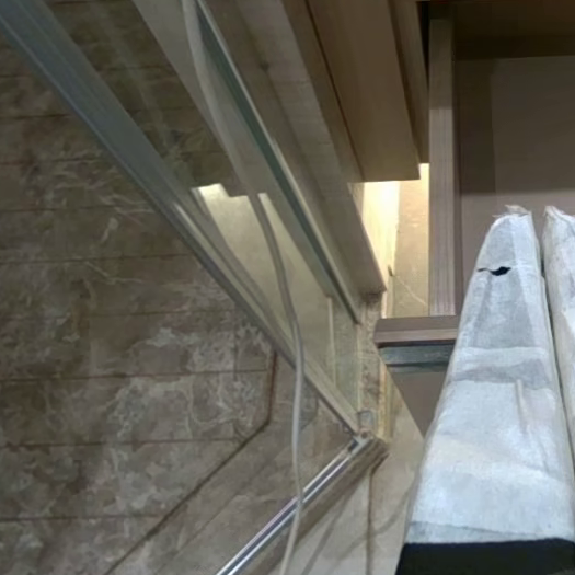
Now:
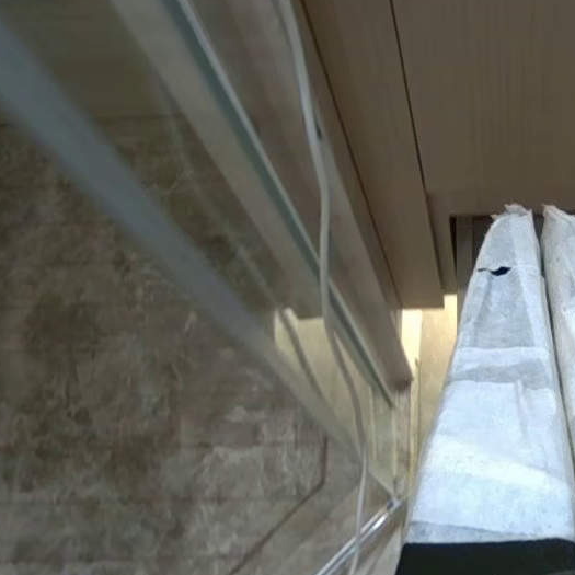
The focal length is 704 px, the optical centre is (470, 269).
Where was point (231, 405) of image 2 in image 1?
[155, 327]
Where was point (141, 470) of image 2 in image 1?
[38, 408]
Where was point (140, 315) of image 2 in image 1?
[49, 223]
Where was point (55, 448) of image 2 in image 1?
out of view
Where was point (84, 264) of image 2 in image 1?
out of view
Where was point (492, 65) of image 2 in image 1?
out of view
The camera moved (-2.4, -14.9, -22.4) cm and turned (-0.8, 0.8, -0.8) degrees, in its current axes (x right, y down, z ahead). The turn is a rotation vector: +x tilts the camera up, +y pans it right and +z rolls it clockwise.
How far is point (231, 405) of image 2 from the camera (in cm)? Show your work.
Same point in image 1: (155, 327)
Lens distortion: small
Corrected for the turn = (155, 327) rotated by (0.8, -0.8, 0.8) degrees = (143, 313)
Shift in y = 313 - 405 = -92 px
Pixels from centre = 313 - 269 = 44 px
Depth = (focal length * move down - pixels from centre * move ahead) / shift = (704 * (-14.9) - 44 * (-22.4)) / (-92) = (-10489.6 - (-985.6)) / (-92) = -9504 / (-92) = 103.3 cm
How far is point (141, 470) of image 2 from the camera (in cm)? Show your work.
Same point in image 1: (38, 408)
Lens distortion: small
Corrected for the turn = (38, 408) rotated by (0.8, -0.8, 0.8) degrees = (24, 393)
Shift in x = 24 - 141 = -117 px
Pixels from centre = 24 - 470 = -446 px
Depth = (focal length * move right - pixels from centre * move ahead) / shift = (704 * (-2.4) - (-446) * (-22.4)) / (-117) = (-1689.6 - 9990.4) / (-117) = -11680 / (-117) = 99.8 cm
